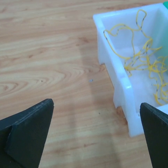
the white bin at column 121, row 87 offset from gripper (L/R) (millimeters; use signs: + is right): 27
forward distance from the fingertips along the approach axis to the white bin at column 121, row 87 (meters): 0.026
